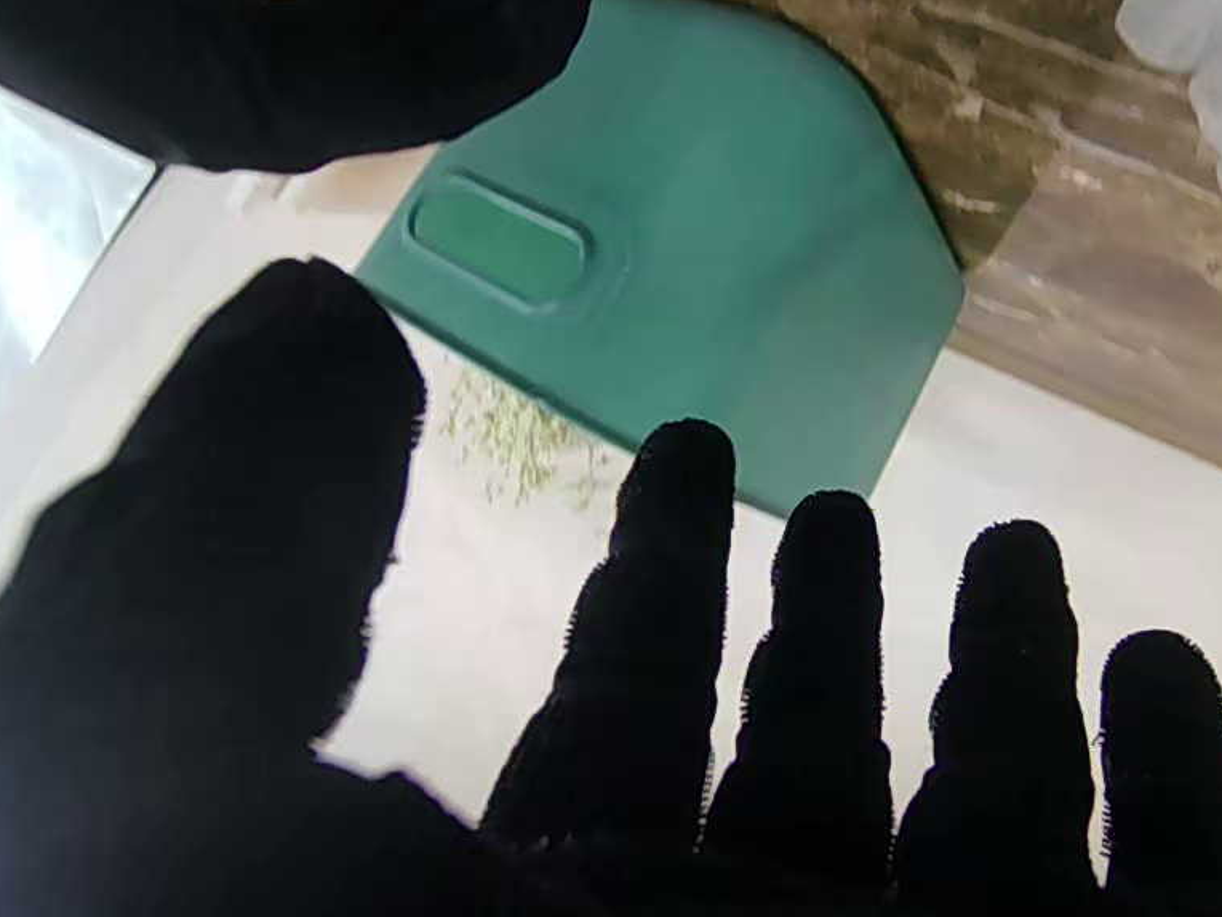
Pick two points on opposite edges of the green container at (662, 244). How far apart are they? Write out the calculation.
True span ≈ 14.3 cm
Edges: (586, 426), (813, 41)
Span in the image = sqrt((813 - 586)^2 + (426 - 41)^2) = 447 px
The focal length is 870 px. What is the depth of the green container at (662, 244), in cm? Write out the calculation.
Depth = focal length * true span / span in the image = 870 * 14.3 / 447 = 27.8 cm
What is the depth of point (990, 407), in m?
0.613
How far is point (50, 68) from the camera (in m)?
0.175
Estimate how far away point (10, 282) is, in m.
1.720
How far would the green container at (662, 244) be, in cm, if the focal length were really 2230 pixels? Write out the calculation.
Depth = focal length * true span / span in the image = 2230 * 14.3 / 447 = 71.3 cm
